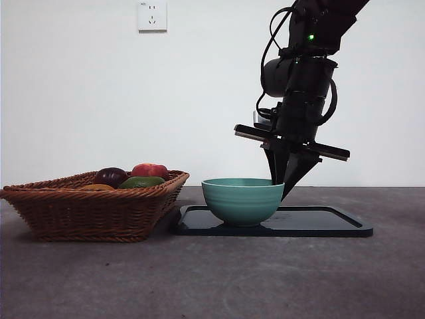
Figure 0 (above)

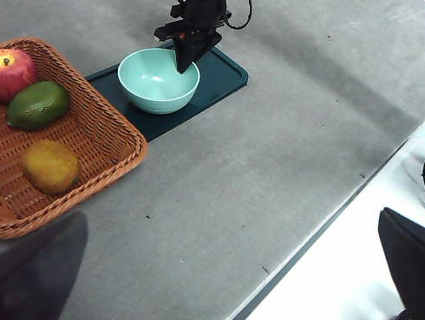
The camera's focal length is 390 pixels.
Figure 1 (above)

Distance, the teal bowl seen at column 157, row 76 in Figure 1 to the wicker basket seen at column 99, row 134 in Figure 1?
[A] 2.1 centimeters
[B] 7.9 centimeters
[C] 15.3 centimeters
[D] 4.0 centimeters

C

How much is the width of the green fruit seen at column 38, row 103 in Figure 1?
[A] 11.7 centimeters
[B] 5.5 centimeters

B

